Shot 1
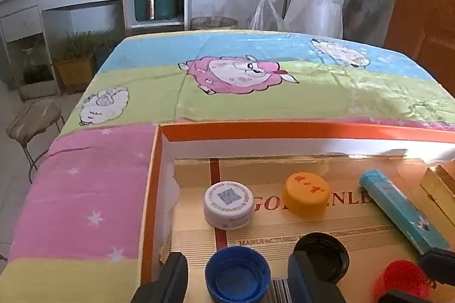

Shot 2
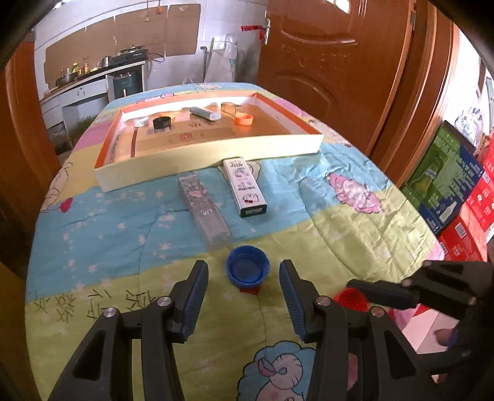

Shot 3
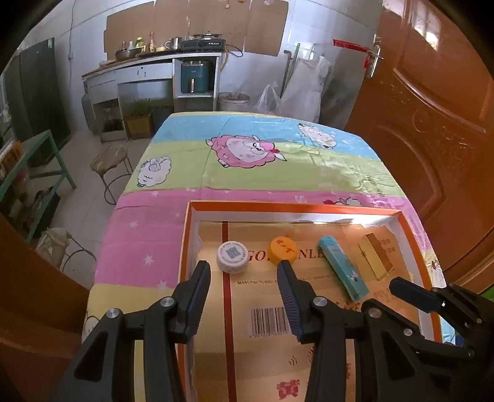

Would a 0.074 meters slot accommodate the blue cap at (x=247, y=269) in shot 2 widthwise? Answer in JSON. {"answer": true}
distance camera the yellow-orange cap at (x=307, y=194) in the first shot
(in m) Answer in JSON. {"answer_m": 0.172}
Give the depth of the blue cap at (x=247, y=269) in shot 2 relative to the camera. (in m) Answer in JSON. {"answer_m": 0.134}
